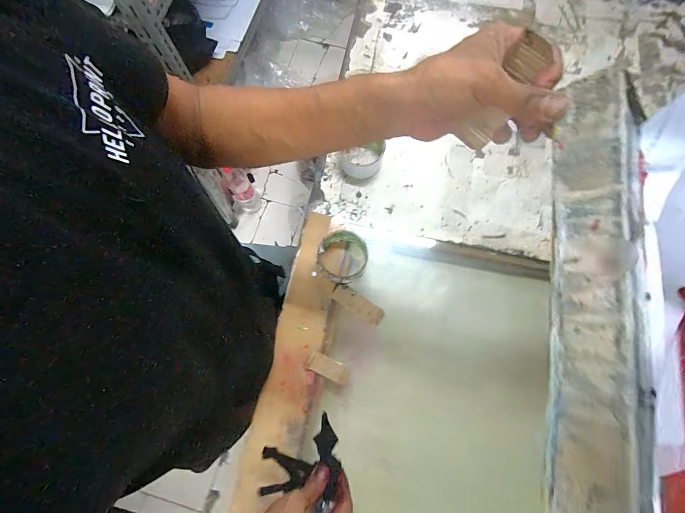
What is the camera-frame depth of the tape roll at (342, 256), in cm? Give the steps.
Opposite edges: (342, 229), (342, 283)
Actual size across the line of sight ≈ 9.1 cm
Size in pixels = 283 − 229 = 54 px
Focal length ≈ 330 px
Distance from the camera = focal length × actual size / size in pixels = 330 × 9.1 / 54 = 55.6 cm
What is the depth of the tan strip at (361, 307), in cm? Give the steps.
Opposite edges: (333, 289), (381, 320)
Actual size across the line of sight ≈ 9.7 cm
Size in pixels = √((381 − 333)² + (320 − 289)²) = 57 px
Distance from the camera = focal length × actual size / size in pixels = 330 × 9.7 / 57 = 56.2 cm
